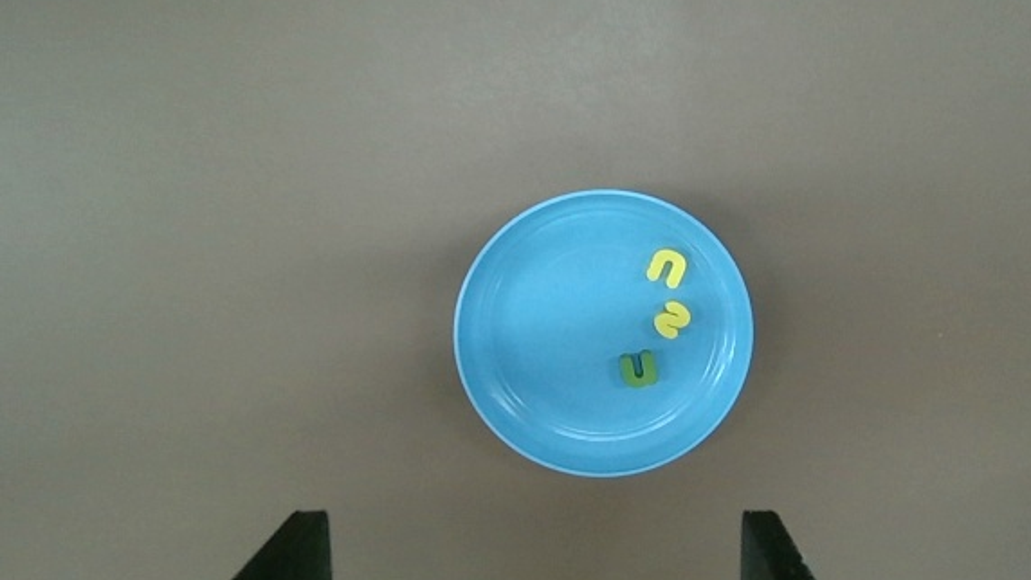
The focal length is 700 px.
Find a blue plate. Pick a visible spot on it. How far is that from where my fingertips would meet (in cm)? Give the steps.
Where the fingertips would meet: pixel (538, 525), depth ≈ 16.4 cm
Blue plate: pixel (570, 370), depth ≈ 48.3 cm
Ahead = object depth - fingertip depth = 48.3 - 16.4 = 31.9 cm
Right of the fingertips ≈ 0.2 cm
Down from the fingertips ≈ 1.3 cm
Distance = √(ahead² + right² + down²) = √(31.9² + 0.2² + 1.3²) = 31.9 cm
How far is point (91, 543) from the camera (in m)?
0.509
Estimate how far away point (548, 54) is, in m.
0.453
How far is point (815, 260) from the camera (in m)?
0.479
